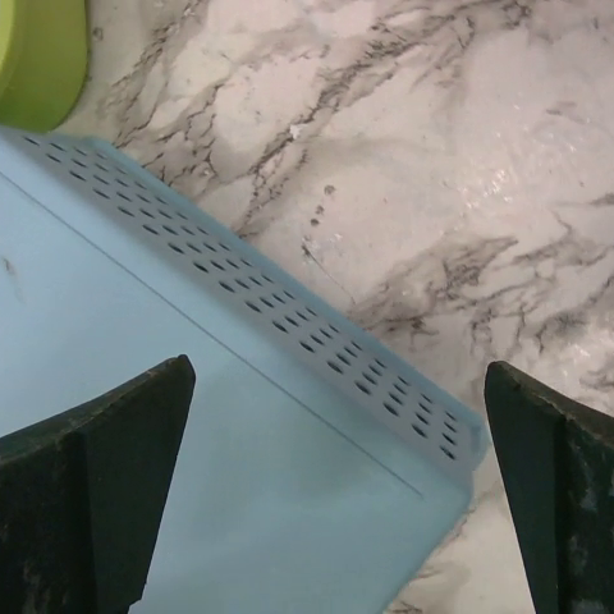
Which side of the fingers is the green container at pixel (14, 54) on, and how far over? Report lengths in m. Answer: Left 0.142 metres.
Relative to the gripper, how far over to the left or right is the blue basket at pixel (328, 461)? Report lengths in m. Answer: Left 0.005 metres.
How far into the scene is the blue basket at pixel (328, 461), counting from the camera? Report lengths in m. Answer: 0.195 metres.
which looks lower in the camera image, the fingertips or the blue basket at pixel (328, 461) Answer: The blue basket at pixel (328, 461).
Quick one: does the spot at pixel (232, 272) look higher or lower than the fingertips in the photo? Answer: Higher.
